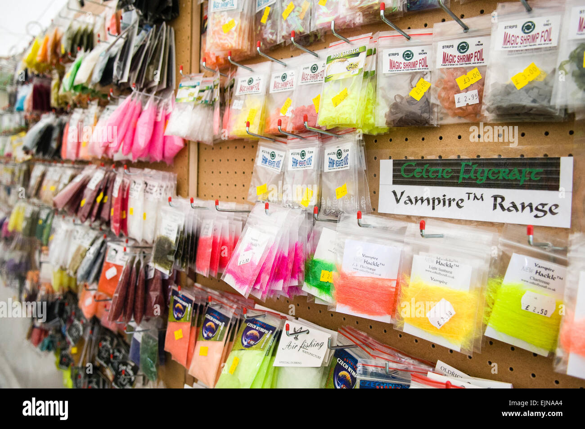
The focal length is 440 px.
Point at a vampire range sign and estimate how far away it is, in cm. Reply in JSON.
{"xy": [479, 188], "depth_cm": 50.1}
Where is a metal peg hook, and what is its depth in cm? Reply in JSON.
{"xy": [541, 244], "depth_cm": 44.8}
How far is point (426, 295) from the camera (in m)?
0.496
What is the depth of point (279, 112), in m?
0.668
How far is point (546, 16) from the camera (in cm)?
44.0
